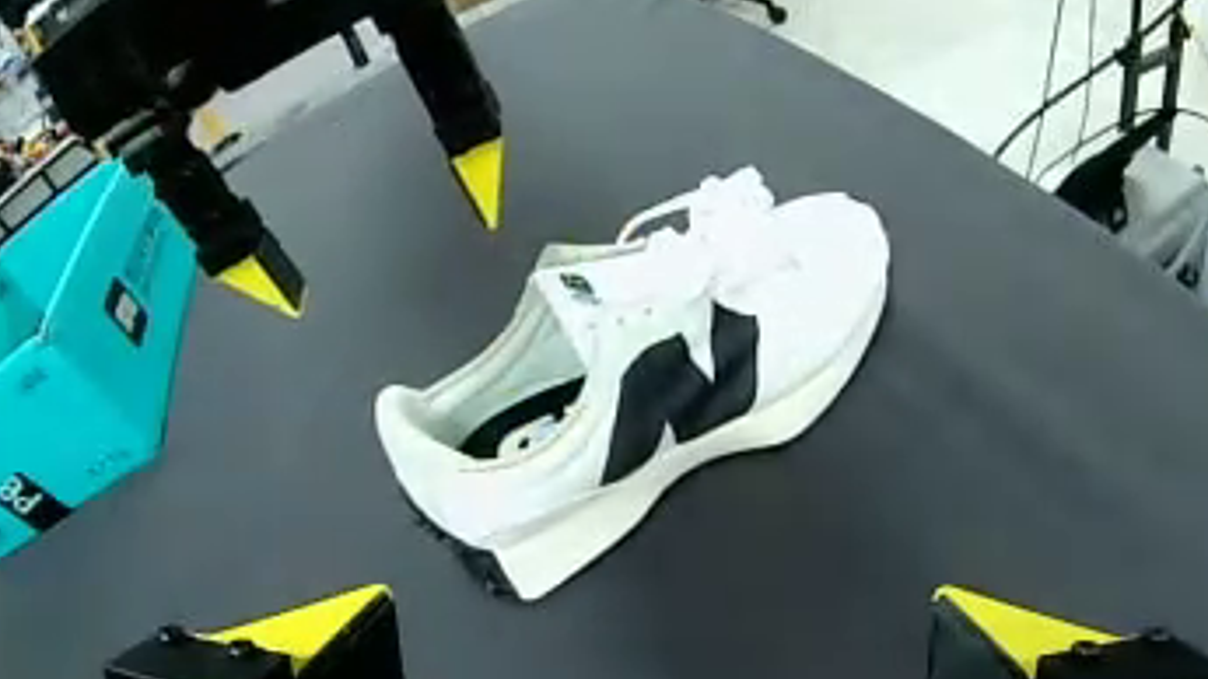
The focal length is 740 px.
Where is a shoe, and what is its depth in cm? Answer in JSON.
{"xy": [660, 355], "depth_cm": 33.0}
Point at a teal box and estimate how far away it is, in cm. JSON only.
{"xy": [54, 383], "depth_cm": 43.8}
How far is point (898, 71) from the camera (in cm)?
206.2
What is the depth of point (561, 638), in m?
0.33
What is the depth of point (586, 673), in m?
0.32
